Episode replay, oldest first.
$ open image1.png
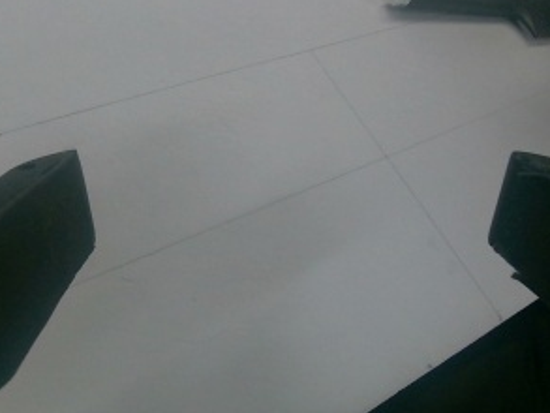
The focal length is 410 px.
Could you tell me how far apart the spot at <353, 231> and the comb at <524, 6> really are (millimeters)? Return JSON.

{"result_mm": 254}

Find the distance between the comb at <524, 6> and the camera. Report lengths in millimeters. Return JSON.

{"result_mm": 324}

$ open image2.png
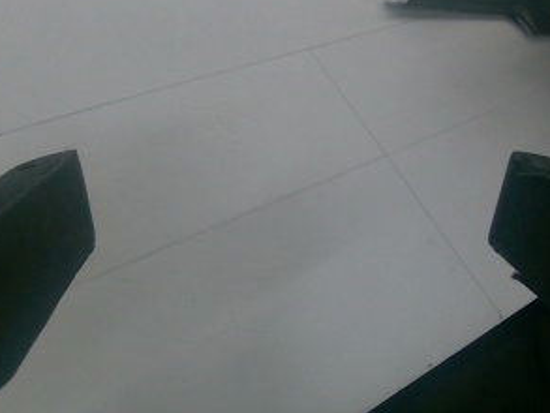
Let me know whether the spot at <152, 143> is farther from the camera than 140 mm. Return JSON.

{"result": true}

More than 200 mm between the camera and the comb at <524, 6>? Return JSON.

{"result": true}

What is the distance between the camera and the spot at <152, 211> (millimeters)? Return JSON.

{"result_mm": 204}

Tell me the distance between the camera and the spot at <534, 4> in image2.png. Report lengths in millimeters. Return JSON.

{"result_mm": 327}

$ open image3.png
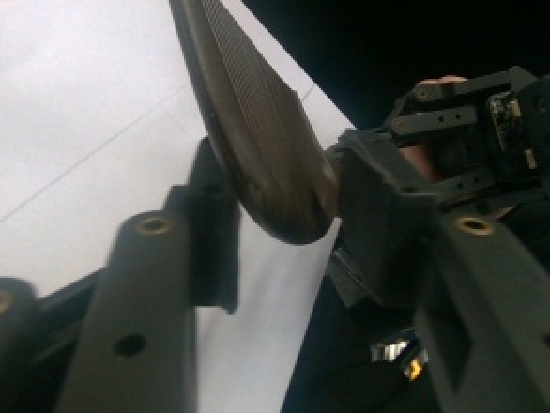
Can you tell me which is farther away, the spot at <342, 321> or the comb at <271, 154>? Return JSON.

{"result": "spot at <342, 321>"}

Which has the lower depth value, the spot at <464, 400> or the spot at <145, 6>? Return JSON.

{"result": "spot at <464, 400>"}

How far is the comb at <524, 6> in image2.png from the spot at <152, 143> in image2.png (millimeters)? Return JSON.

{"result_mm": 308}

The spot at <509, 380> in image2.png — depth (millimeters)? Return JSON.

{"result_mm": 197}

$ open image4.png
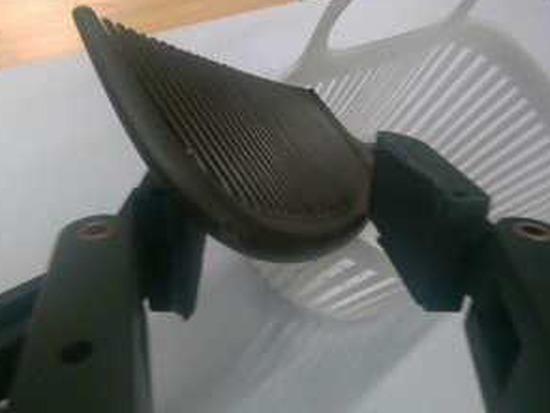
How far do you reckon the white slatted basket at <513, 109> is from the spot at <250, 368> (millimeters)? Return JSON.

{"result_mm": 170}

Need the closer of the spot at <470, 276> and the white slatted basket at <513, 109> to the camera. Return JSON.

{"result": "spot at <470, 276>"}

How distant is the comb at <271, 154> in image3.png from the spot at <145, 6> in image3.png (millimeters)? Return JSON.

{"result_mm": 325}

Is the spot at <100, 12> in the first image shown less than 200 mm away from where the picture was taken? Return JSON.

{"result": false}

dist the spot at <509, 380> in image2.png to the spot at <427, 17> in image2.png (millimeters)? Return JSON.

{"result_mm": 255}

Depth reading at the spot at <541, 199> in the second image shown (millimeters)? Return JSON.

{"result_mm": 75}

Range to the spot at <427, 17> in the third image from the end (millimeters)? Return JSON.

{"result_mm": 312}

